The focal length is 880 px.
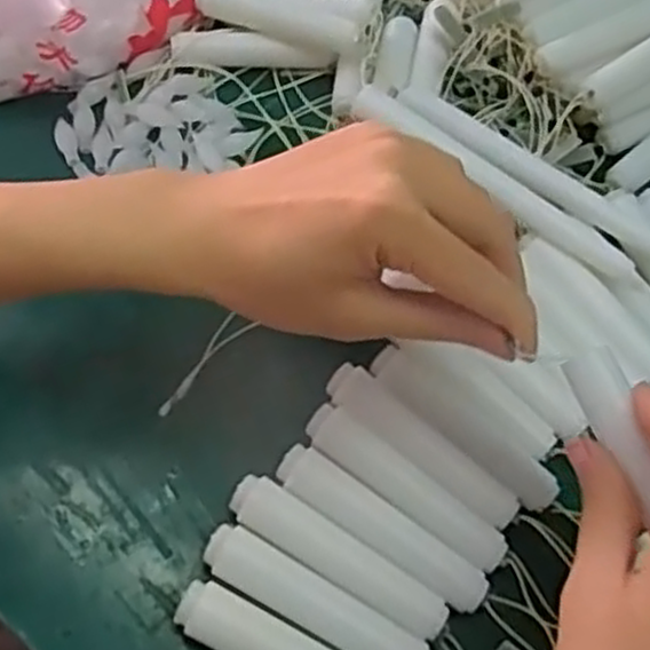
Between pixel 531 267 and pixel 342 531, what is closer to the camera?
pixel 342 531

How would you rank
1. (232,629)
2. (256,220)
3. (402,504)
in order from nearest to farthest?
1. (256,220)
2. (232,629)
3. (402,504)

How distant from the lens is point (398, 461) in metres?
0.361

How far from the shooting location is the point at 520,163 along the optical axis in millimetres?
427

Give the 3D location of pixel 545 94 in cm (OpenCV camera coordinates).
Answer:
(11.3, -11.9, 44.8)

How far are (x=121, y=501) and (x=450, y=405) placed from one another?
0.457 ft

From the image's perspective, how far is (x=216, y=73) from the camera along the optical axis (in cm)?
45.9

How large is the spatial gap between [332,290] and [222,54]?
0.760ft

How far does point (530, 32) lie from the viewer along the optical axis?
17.90 inches

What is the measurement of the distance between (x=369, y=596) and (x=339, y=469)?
0.048m

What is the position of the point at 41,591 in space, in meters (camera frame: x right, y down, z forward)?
(-0.105, 0.098, 0.332)

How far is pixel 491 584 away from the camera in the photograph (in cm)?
34.3

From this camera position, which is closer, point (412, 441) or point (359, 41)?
point (412, 441)

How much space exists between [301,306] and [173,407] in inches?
4.14

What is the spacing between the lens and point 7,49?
428 millimetres

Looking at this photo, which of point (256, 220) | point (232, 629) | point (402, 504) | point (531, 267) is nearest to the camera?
point (256, 220)

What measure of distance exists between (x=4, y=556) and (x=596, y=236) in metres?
0.291

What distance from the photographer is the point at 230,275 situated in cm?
29.0

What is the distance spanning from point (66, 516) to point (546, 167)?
271 mm

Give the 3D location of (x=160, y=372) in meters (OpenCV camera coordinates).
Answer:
(-0.070, 0.020, 0.378)

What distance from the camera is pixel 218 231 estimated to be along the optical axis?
28.5cm

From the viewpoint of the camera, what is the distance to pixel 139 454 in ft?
1.190

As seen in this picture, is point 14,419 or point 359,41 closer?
point 14,419
